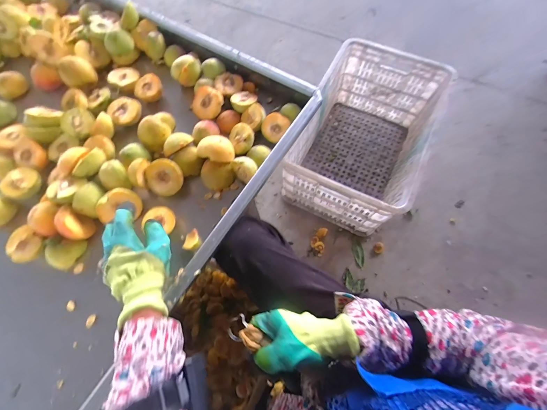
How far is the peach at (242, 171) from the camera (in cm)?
45.1
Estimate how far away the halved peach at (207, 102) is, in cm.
52.7
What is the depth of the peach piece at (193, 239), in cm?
44.0
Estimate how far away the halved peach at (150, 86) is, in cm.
54.5
